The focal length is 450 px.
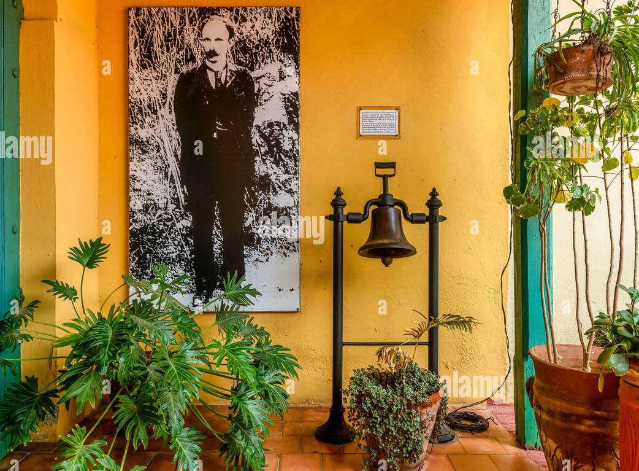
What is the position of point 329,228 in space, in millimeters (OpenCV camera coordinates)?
(61, -41, 2949)

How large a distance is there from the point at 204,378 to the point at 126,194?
128 cm

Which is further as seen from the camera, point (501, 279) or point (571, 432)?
point (501, 279)

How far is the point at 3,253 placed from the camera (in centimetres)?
221

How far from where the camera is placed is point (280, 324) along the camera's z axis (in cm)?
290

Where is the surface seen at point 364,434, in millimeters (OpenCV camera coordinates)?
(208, 925, 2089)

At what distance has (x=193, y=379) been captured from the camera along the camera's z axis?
177cm

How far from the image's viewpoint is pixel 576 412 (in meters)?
1.84

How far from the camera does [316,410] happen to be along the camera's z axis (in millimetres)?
2855

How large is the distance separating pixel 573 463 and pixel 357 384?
901 mm

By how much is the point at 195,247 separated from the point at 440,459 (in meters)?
1.83

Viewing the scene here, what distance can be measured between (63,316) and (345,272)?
66.0 inches

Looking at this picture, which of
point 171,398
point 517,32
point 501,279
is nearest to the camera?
point 171,398

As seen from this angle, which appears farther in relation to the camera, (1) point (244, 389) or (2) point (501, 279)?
(2) point (501, 279)

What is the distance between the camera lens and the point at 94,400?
5.60 ft

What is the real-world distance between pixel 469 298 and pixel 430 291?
0.55m

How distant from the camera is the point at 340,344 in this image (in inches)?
97.7

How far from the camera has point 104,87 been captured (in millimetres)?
2892

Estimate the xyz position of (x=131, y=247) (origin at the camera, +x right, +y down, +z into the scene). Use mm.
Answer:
(-1204, 79, 2837)

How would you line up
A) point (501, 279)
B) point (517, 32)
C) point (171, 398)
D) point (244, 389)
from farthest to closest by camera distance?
point (501, 279)
point (517, 32)
point (244, 389)
point (171, 398)

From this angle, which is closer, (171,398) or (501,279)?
(171,398)

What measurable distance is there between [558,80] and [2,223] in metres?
2.73

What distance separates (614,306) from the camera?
6.37 feet
